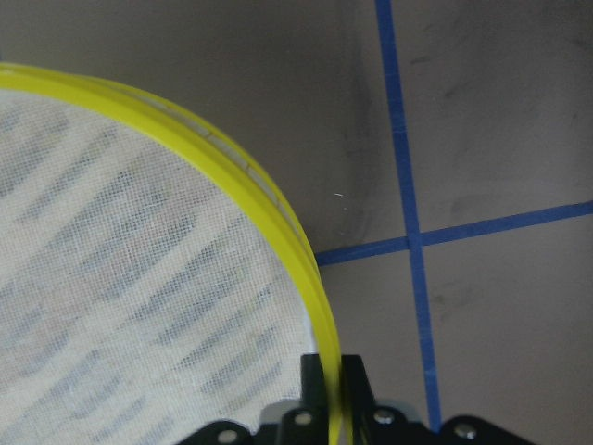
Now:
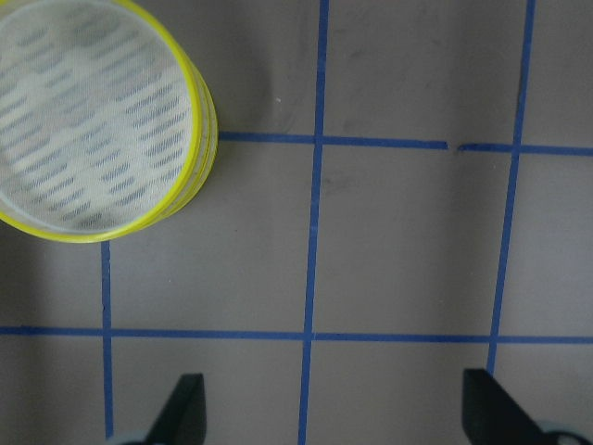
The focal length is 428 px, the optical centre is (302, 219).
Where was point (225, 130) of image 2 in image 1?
hidden
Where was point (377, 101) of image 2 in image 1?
[499, 159]
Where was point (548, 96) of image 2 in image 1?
out of view
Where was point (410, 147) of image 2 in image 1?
[561, 218]
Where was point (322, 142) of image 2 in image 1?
[421, 243]
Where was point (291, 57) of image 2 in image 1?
[346, 120]
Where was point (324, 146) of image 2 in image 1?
[425, 249]
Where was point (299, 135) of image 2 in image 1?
[383, 242]
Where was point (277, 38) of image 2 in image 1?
[317, 95]
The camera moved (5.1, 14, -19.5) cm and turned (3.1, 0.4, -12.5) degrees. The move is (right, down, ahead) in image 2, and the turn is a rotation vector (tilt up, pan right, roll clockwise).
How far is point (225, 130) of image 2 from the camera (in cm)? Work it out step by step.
Same point in image 1: hidden, so can't triangulate
Depth ≈ 48.8 cm
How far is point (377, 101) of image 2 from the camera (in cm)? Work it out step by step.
Same point in image 1: (499, 159)
Lens distortion: small
Without the rotation = (499, 159) rotated by (-3.1, -0.4, 12.5) degrees = (501, 226)
Shift in y = 226 - 101 = 125 px
Pixels from centre = 226 - 219 = 7 px
Depth = (focal length * move down - pixels from centre * move ahead) / shift = (428 * 14 - 7 * (-19.5)) / 125 = (5992 - (-136.5)) / 125 = 6128.5 / 125 = 49.0 cm
